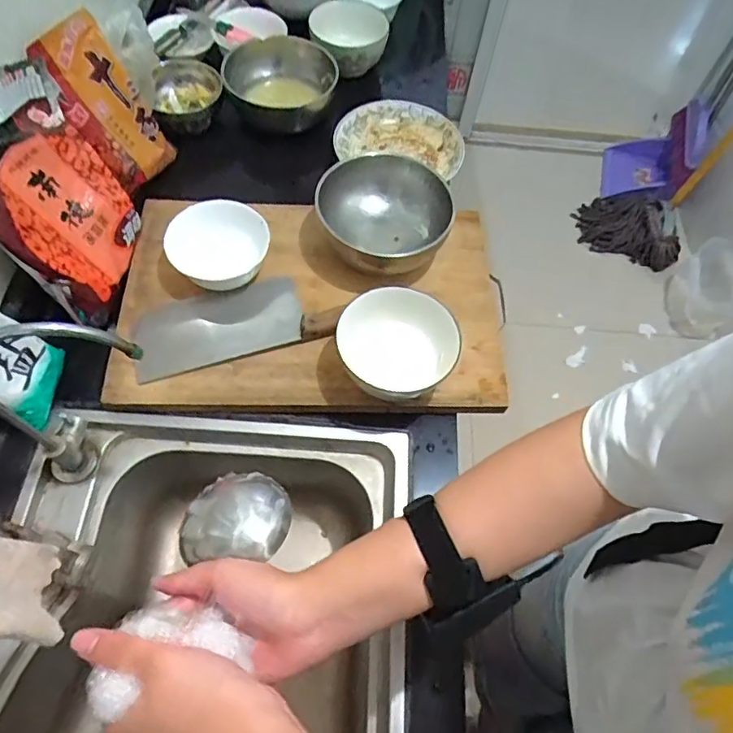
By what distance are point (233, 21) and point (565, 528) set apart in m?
1.08

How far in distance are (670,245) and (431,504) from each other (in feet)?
5.63

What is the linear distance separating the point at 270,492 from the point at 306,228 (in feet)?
1.46

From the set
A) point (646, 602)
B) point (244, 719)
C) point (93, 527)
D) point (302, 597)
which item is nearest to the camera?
point (244, 719)

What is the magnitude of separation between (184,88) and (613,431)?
85.7 centimetres

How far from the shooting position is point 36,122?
61.7cm

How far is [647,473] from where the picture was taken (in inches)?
11.87

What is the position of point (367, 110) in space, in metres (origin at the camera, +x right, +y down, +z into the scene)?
(0.002, -0.426, 0.890)

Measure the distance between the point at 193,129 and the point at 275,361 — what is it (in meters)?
0.45

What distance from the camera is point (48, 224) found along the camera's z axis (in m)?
0.61

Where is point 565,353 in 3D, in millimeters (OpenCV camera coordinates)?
(574, -36, 1546)

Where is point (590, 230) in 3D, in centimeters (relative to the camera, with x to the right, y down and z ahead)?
(82.0, -49.9, 195.9)

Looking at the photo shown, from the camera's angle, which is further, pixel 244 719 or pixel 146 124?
pixel 146 124

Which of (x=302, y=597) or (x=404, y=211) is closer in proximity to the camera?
(x=302, y=597)

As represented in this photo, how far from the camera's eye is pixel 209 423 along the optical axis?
607mm

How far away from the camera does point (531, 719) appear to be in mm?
678

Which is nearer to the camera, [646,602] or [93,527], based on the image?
[646,602]

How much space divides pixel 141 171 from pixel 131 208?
113 mm

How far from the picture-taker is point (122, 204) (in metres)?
0.68

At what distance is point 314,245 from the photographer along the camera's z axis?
2.458 feet

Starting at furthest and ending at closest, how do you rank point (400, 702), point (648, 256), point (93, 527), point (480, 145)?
point (480, 145) → point (648, 256) → point (93, 527) → point (400, 702)

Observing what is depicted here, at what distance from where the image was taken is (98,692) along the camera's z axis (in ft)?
0.92

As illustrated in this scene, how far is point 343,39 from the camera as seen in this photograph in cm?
104.9
